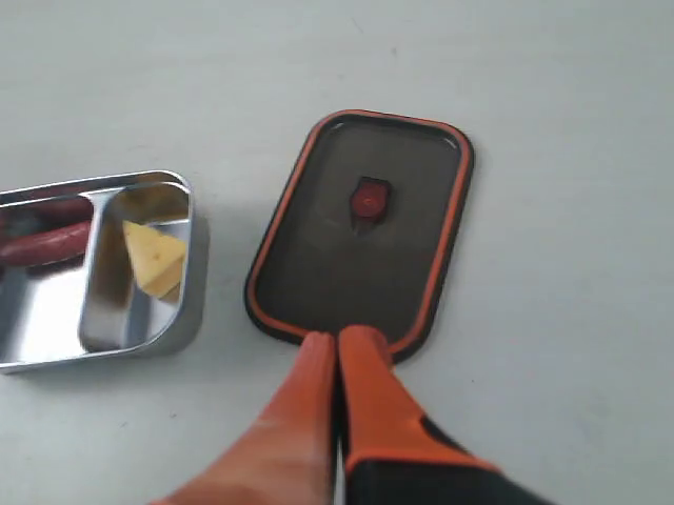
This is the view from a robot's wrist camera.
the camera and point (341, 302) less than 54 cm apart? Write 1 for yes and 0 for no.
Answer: 1
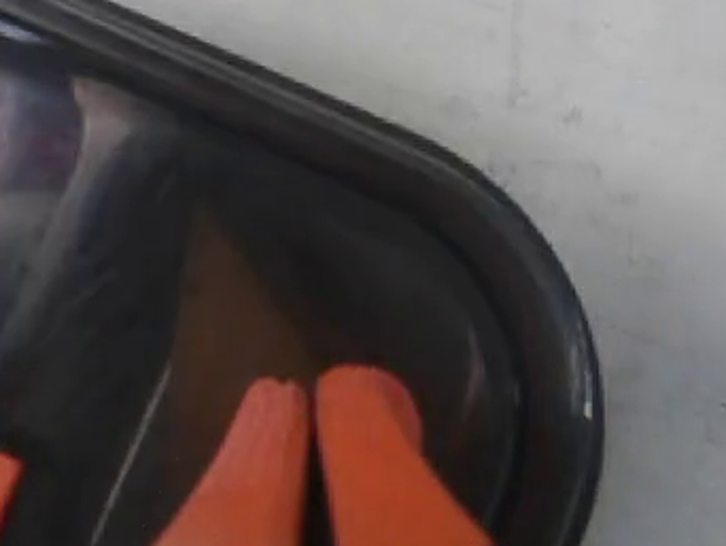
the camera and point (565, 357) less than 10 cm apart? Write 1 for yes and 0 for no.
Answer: 0
